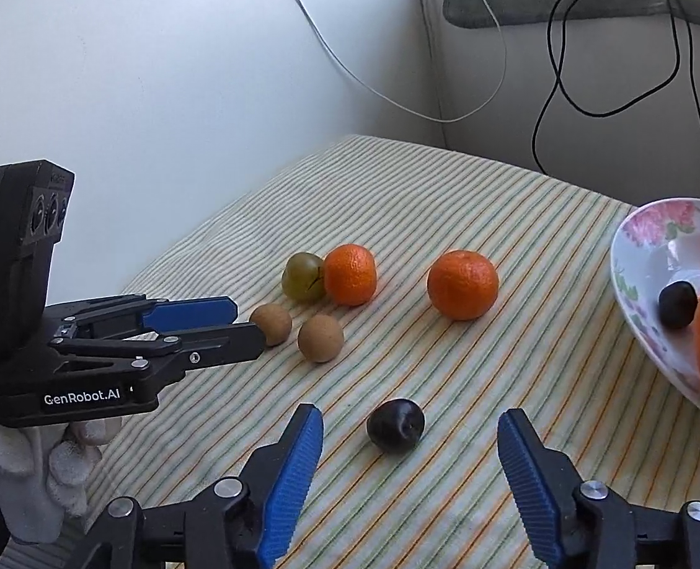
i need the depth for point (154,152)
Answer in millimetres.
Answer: 342 mm
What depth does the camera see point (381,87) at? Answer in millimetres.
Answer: 489 mm
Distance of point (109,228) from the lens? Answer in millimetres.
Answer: 337 mm
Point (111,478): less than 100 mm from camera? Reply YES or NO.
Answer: NO
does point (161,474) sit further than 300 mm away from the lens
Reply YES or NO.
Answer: NO
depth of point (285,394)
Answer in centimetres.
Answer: 19.8 cm
